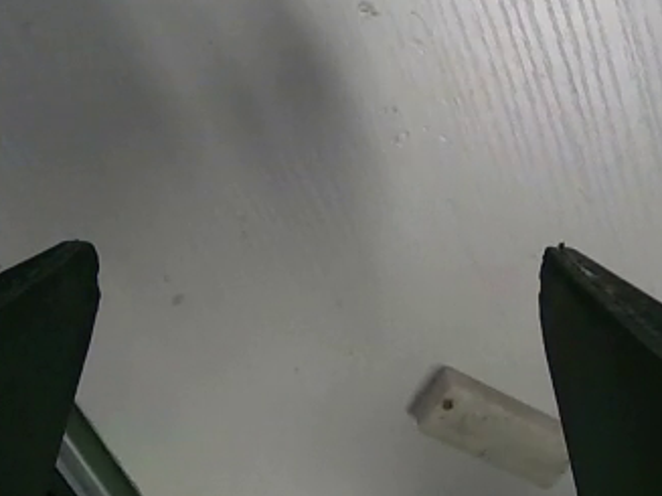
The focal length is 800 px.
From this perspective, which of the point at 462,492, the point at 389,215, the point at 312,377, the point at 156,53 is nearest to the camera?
the point at 156,53

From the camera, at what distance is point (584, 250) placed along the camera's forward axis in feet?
0.810

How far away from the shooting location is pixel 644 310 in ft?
0.354

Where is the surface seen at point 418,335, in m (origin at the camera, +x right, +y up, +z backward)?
(0.028, -0.027, -0.257)

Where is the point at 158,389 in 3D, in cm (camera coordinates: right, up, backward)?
(-5.5, -4.5, -26.1)

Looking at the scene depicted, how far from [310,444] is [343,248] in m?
0.075

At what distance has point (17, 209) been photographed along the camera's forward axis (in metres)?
0.230

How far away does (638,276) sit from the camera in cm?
25.3

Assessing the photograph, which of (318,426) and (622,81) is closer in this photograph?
(622,81)

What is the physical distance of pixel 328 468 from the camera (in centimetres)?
28.0

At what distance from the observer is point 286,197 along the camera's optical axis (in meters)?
0.233

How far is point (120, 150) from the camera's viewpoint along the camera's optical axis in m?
0.224

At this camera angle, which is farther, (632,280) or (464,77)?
(632,280)

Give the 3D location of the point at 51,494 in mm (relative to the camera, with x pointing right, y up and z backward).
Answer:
(-93, -82, -274)

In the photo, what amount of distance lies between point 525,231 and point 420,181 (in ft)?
0.123

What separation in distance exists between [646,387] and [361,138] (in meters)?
0.141

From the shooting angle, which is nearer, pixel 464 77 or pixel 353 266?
pixel 464 77

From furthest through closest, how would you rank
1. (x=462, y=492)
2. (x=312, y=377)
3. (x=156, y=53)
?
1. (x=462, y=492)
2. (x=312, y=377)
3. (x=156, y=53)

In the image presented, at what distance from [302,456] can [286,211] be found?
9.1 centimetres

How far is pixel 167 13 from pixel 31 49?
3.8cm

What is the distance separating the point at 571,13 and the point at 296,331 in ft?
0.412

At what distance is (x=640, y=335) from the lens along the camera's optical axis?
0.326 feet

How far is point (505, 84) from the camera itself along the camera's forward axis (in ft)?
0.725
